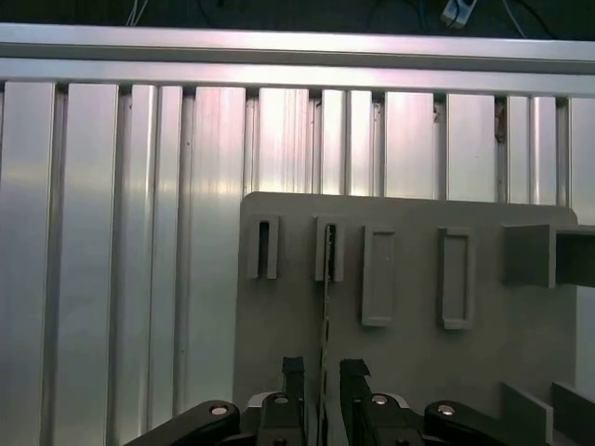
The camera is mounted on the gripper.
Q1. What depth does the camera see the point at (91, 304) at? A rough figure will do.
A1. 22 cm

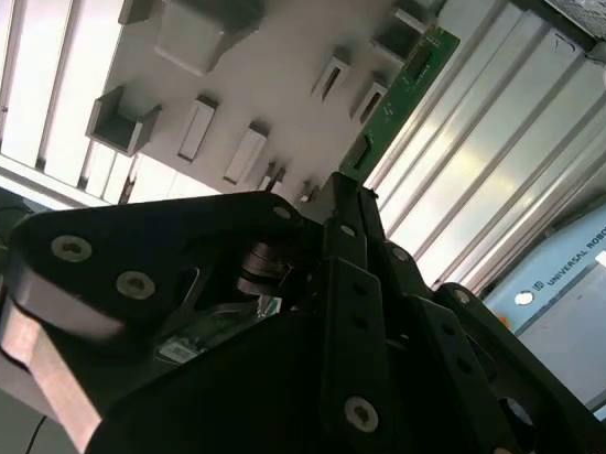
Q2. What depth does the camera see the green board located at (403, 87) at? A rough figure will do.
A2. 17 cm

